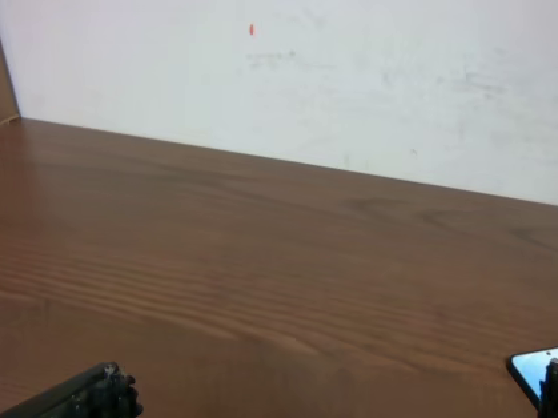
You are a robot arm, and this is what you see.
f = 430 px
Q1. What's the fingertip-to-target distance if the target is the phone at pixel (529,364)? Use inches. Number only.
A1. 11

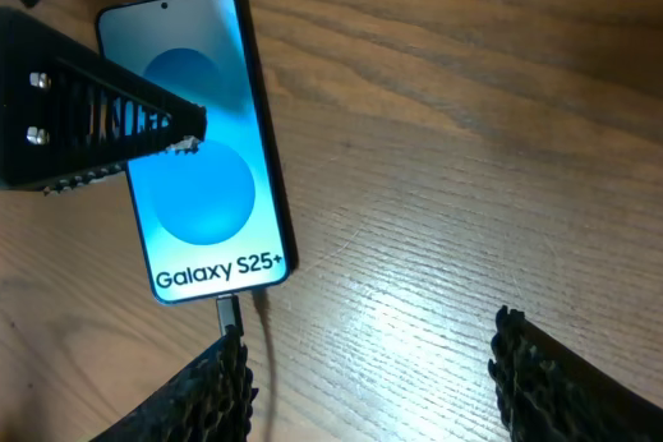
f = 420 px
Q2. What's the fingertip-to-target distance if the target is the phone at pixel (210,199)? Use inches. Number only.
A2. 6

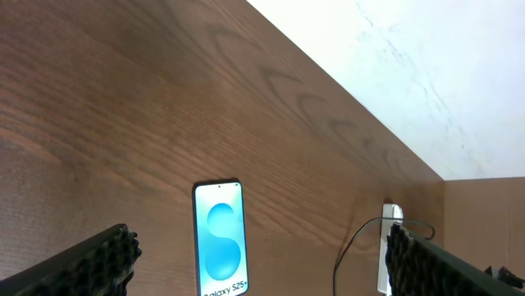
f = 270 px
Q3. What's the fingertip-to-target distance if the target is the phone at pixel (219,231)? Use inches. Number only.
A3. 11

